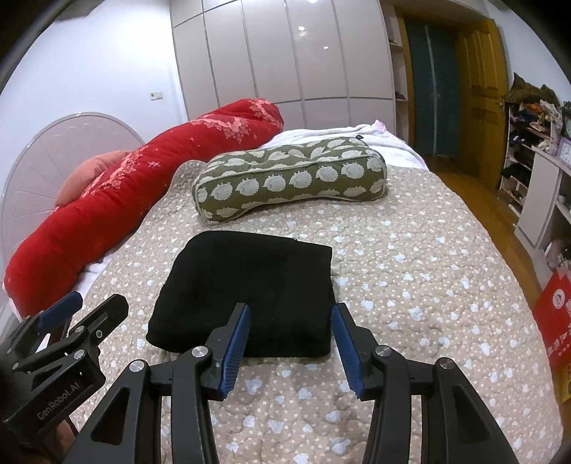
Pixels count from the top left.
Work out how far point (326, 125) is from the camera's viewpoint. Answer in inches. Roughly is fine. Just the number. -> 70
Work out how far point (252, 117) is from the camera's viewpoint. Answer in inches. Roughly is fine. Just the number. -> 41
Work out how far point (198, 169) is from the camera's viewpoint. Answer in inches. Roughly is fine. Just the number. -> 24
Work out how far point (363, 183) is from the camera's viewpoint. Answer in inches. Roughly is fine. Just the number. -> 15
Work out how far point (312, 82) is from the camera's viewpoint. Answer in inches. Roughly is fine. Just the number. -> 60
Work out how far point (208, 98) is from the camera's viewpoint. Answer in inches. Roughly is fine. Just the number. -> 70
